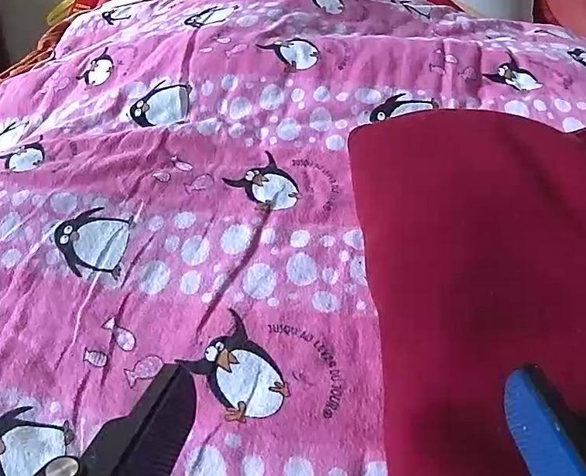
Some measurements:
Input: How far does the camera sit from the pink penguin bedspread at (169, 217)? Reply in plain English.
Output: Close to 29.2 cm.
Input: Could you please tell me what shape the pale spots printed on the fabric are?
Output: The pale spots are roughly round.
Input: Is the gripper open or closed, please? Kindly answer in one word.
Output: Open
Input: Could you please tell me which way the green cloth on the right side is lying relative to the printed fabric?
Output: The cloth on the right is actually dark red rather than green, and it lies on top of the printed fabric.
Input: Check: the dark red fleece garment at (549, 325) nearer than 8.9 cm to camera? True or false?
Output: false
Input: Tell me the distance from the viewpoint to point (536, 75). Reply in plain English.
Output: Around 35.2 cm.
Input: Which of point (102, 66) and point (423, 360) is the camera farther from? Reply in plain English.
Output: Point (102, 66).
